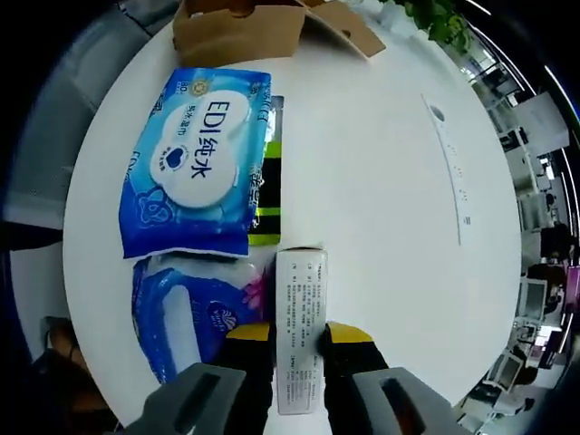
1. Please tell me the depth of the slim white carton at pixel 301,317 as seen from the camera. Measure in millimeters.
91 millimeters.
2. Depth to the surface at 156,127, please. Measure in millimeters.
109 millimeters.
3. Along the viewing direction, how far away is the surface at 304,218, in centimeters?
16.6 centimeters.
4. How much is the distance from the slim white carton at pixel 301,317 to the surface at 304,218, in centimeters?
9.3 centimeters.
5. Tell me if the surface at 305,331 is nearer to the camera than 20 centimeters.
Yes.
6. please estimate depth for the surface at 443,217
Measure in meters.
0.210 meters.
